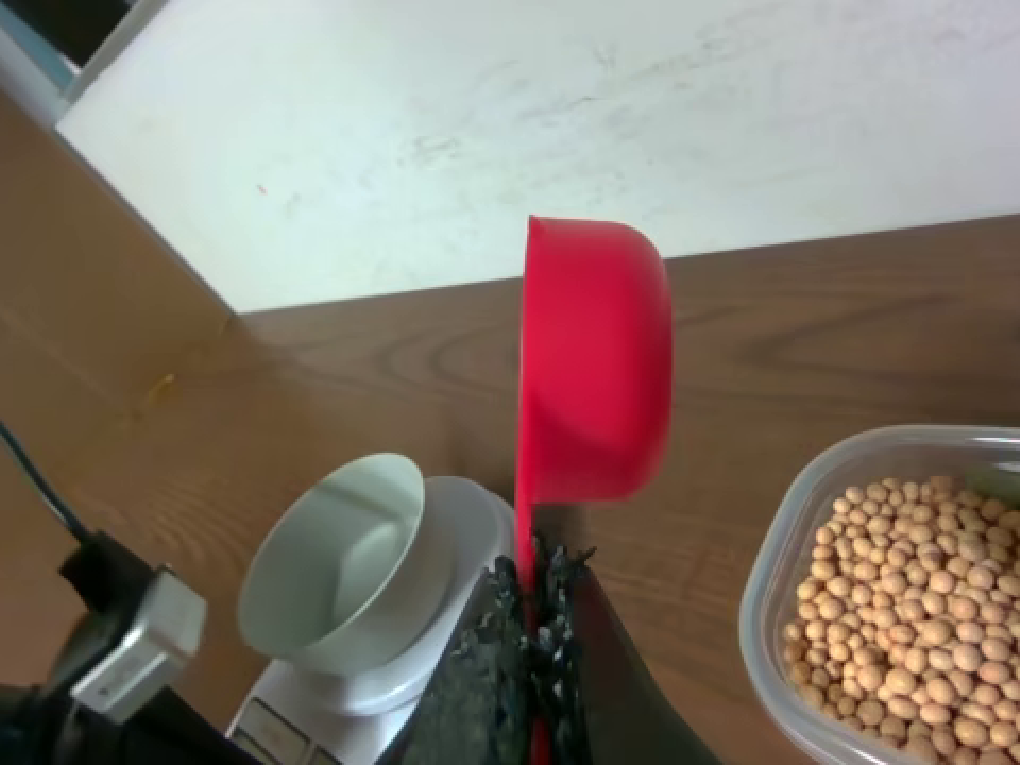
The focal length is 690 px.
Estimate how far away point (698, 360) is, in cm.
43.9
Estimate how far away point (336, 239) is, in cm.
77.3
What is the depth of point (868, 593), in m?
0.221
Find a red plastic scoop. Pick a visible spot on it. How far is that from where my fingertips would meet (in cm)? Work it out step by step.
Where the fingertips would meet: at (514, 632), depth: about 9.5 cm
Red plastic scoop: at (596, 370), depth: about 9.6 cm
Ahead = object depth - fingertip depth = 9.6 - 9.5 = 0.1 cm
Right of the fingertips: about 1.1 cm
Down from the fingertips: about -3.6 cm
Distance = sqrt(ahead^2 + right^2 + down^2) = sqrt(0.1^2 + 1.1^2 + (-3.6)^2) = 3.8 cm
